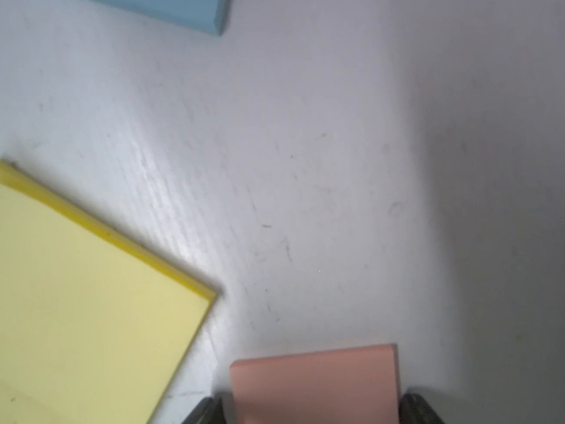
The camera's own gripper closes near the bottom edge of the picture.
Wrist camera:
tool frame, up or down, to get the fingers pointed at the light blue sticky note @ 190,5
You'd move up.

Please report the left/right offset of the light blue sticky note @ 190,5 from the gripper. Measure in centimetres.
Should be 2.7 cm to the left.

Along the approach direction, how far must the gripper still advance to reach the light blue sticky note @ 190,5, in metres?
About 0.021 m along the axis.

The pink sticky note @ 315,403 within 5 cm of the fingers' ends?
yep

